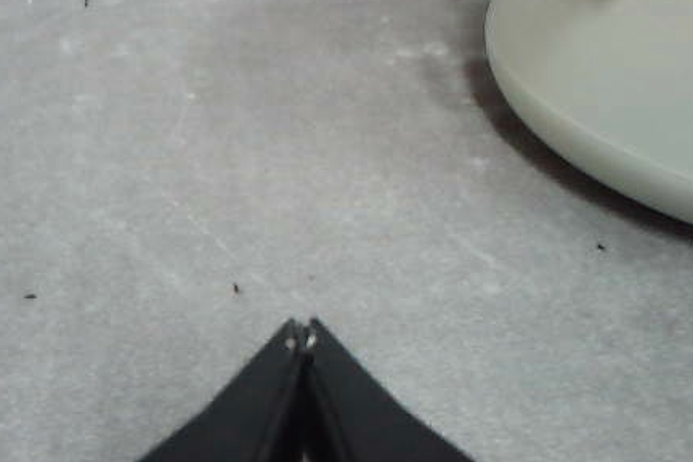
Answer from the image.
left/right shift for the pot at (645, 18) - right 0.121 m
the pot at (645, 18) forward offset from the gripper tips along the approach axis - 0.162 m
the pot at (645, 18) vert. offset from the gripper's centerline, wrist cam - up 0.039 m
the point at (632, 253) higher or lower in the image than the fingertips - higher
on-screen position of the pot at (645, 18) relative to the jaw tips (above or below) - above
